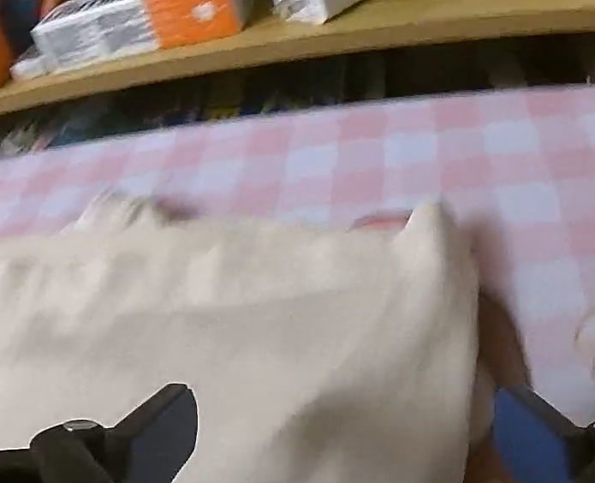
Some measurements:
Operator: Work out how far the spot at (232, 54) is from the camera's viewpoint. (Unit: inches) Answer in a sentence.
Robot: From where the picture was taken, the spot at (232, 54) is about 14.9 inches away.
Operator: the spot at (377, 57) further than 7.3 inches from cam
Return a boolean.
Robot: true
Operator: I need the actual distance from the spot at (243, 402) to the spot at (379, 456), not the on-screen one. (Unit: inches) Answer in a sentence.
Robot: The real-world distance between the spot at (243, 402) and the spot at (379, 456) is approximately 2.2 inches.
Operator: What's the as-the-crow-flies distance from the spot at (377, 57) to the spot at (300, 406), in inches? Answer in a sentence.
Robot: Measured point to point, the spot at (377, 57) and the spot at (300, 406) are 9.4 inches apart.
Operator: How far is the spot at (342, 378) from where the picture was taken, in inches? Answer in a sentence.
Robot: In camera coordinates, the spot at (342, 378) has a depth of 8.6 inches.
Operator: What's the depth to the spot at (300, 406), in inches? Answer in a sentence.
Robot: The spot at (300, 406) lies at roughly 8.5 inches from the camera.
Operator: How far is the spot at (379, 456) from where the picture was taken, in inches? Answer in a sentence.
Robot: The spot at (379, 456) sits 7.7 inches from the camera.
